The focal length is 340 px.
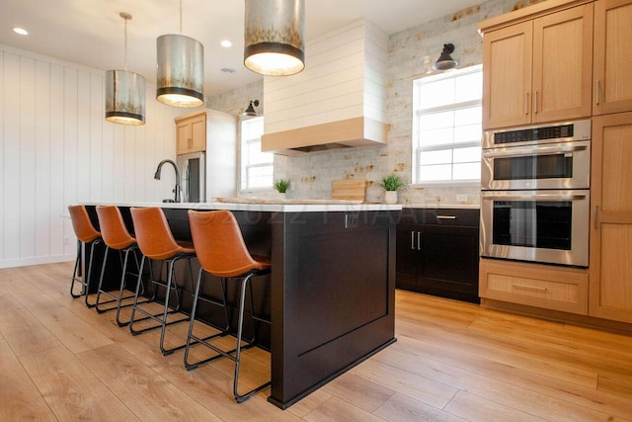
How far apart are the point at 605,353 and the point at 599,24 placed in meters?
2.33

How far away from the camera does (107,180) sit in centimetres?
577

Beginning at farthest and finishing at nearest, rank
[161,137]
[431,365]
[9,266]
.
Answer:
[161,137] > [9,266] > [431,365]

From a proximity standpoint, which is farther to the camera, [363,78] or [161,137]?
[161,137]

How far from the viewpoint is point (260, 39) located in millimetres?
2176

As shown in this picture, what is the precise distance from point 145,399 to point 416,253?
107 inches

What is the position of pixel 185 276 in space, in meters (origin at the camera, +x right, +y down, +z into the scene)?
(-1.10, 0.55, 2.89)

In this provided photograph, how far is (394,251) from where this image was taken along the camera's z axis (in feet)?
7.90

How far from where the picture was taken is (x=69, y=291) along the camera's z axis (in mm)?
3564

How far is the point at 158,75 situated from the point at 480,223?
10.3 feet

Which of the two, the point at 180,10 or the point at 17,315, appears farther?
the point at 180,10

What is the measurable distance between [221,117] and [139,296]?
3.74 meters

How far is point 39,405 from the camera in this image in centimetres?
158

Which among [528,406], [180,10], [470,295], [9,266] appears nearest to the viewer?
[528,406]

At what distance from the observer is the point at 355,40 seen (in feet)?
13.2

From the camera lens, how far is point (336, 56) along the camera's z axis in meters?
4.18

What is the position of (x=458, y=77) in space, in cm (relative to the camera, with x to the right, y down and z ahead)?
(162, -151, 390)

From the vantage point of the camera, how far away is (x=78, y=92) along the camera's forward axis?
541 centimetres

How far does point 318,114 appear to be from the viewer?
4.31 m

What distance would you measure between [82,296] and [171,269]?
1.90 m

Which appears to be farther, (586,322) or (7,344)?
(586,322)

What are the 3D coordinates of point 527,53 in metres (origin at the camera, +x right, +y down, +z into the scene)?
(1.76, -1.30, 2.85)

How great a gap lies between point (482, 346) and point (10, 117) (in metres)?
6.34
